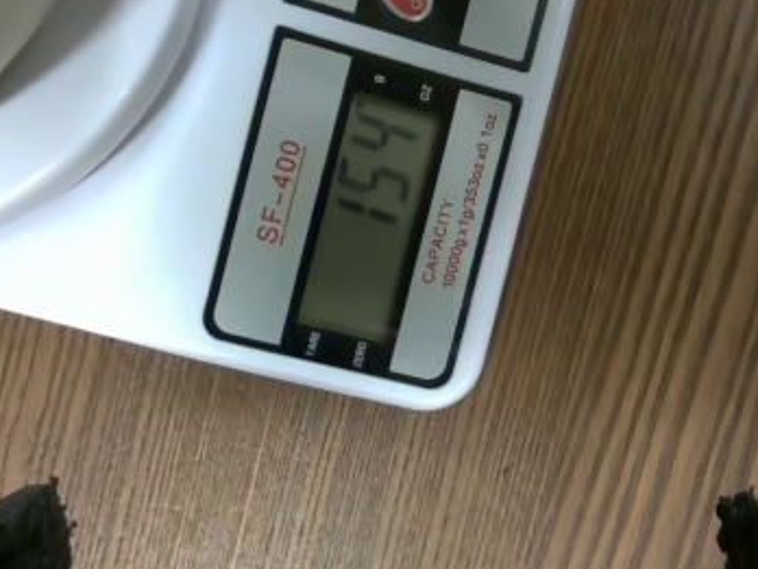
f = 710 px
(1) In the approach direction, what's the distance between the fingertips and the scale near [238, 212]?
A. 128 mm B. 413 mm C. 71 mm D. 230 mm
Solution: C.
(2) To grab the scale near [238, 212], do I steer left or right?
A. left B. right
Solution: A.
